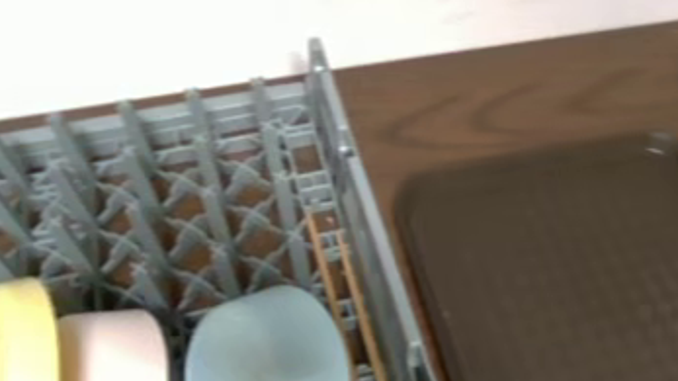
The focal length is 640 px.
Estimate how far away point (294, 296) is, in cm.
39.2
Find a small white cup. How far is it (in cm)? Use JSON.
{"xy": [266, 352], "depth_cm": 36.4}
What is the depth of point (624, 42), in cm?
70.1
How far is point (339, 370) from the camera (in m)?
0.371
